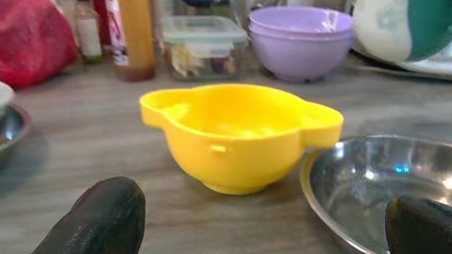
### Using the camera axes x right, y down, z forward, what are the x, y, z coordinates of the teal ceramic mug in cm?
(11.1, -10.9, 24.3)

